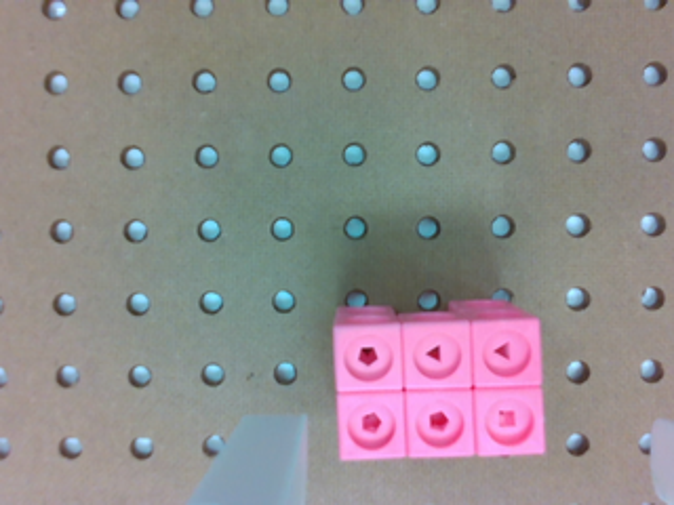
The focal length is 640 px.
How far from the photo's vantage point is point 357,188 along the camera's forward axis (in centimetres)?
22.2

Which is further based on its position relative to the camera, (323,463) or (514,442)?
(323,463)

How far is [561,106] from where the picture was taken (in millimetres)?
219

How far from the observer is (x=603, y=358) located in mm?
224

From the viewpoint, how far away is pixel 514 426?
0.188m

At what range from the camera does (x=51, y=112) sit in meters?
0.222

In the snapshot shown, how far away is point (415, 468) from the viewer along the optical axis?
227 mm

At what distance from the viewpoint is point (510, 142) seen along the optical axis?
0.723ft

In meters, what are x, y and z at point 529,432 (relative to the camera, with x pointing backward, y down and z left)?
(-0.186, 0.052, -0.055)

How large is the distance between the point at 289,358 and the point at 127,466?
6.8 cm

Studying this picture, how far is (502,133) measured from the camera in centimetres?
22.0

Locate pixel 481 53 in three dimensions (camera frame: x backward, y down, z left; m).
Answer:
(-0.219, -0.067, -0.048)

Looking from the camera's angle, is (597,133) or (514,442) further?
(597,133)

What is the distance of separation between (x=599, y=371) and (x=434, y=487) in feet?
0.228

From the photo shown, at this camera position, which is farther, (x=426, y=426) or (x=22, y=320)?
(x=22, y=320)

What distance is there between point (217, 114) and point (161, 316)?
72 mm

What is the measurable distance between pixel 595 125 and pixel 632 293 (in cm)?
5.9

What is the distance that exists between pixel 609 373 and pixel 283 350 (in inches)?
4.44

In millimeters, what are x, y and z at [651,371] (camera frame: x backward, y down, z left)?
(-226, 42, -109)

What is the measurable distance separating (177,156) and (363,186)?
0.064 m

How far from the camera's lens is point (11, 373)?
227 millimetres
